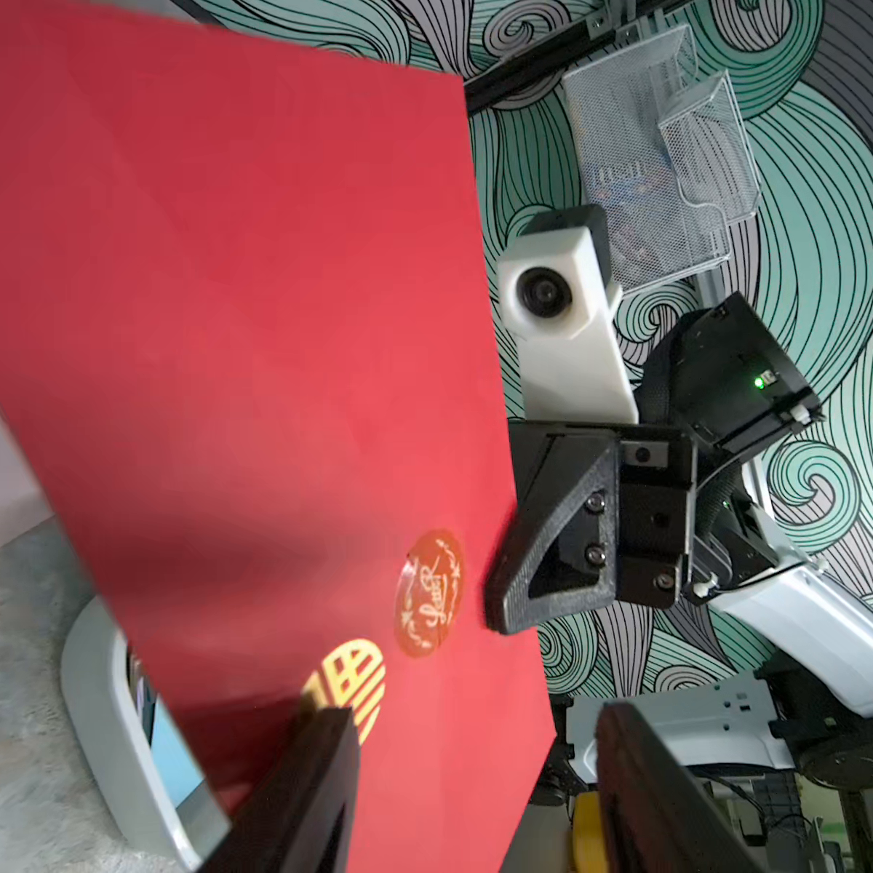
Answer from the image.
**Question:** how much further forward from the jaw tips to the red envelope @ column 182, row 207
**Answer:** Approx. 1.0 centimeters.

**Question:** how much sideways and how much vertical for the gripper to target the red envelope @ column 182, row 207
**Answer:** Left by 3.9 centimeters, up by 8.5 centimeters.

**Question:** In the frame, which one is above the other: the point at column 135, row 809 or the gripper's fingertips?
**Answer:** The gripper's fingertips.

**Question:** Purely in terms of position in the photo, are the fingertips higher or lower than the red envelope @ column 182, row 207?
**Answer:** Lower.

